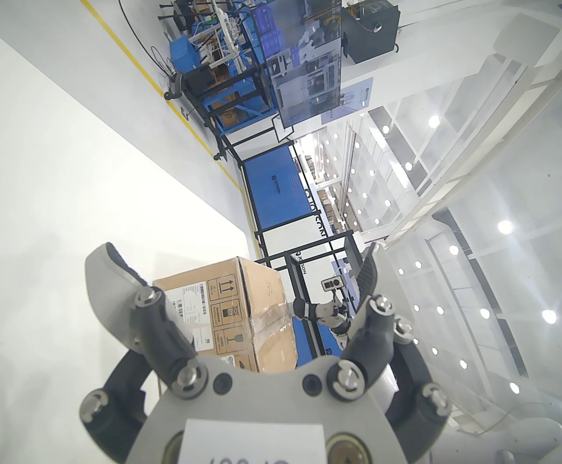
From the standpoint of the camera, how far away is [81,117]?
0.303 m

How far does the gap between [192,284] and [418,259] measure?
6.464 m

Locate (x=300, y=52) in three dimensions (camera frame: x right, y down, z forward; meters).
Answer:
(0.325, -1.883, 2.066)

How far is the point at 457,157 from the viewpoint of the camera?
380.7 centimetres

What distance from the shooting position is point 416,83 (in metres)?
3.311

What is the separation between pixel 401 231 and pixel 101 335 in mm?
6406

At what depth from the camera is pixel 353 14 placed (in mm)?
2750

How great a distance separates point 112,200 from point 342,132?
17.817 ft

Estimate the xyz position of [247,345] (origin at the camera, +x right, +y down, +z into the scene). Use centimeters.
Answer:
(-2.9, 15.3, 29.0)

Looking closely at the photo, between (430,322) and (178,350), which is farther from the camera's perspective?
(430,322)

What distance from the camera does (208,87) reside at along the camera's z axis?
230.4 centimetres

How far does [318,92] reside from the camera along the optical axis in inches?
99.63

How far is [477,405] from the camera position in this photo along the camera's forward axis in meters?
4.157

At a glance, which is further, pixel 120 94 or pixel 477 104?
pixel 477 104

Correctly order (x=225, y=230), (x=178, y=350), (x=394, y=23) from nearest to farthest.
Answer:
1. (x=178, y=350)
2. (x=225, y=230)
3. (x=394, y=23)

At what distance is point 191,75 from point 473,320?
6900 millimetres

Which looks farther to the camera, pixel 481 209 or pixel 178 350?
pixel 481 209

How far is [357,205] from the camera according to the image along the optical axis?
222.32 inches

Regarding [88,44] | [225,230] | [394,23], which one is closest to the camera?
[225,230]

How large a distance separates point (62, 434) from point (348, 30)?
4.252 meters

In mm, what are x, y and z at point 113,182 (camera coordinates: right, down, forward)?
(-254, -88, 335)

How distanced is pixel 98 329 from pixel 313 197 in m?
3.484

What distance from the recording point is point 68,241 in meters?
0.240
